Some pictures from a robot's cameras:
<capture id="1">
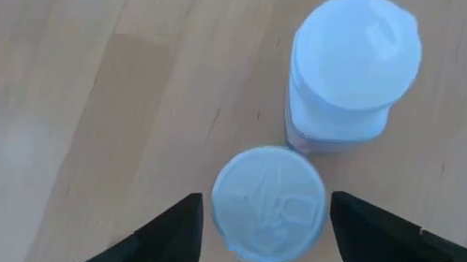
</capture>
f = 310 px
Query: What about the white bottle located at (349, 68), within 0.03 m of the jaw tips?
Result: no
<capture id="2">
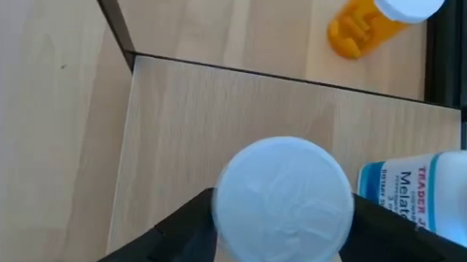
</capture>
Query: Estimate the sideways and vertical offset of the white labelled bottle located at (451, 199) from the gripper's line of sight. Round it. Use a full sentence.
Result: For the TCP to aim directly at the white labelled bottle located at (451, 199), the required in-plane correction is 0.06 m right and 0.00 m up.
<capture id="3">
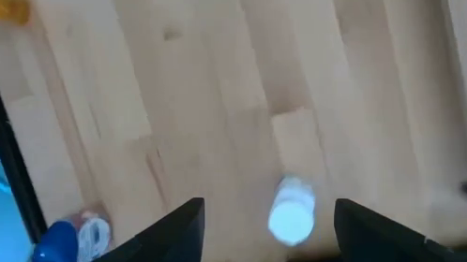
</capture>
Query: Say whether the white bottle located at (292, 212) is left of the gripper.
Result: no
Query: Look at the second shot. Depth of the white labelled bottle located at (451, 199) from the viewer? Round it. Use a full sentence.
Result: The photo places the white labelled bottle located at (451, 199) at a depth of 0.11 m.
